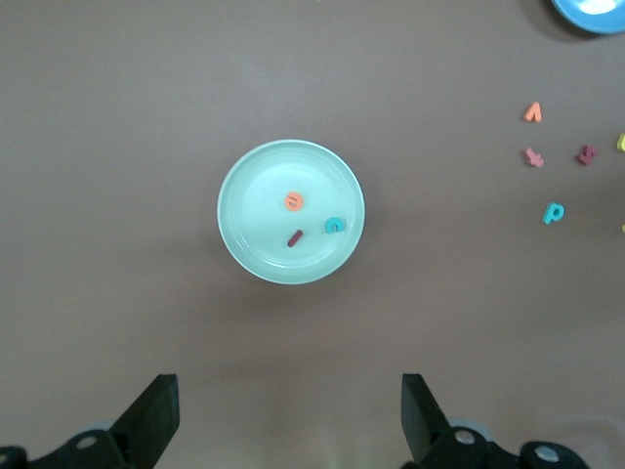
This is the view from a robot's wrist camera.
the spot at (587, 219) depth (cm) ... 58.4
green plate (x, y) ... (254, 225)
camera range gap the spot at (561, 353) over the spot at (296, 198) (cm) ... 11.0
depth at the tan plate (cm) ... no tan plate in this image
